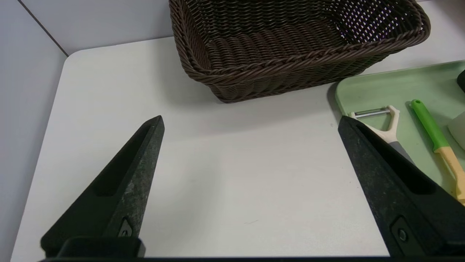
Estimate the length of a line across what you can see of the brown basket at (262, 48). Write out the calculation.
Real span ≈ 26.2 cm
Edge pixels: (178, 51), (399, 51)
Span in pixels = 399 − 178 = 221 px
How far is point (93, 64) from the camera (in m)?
0.408
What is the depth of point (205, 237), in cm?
26.5
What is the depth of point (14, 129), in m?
0.306
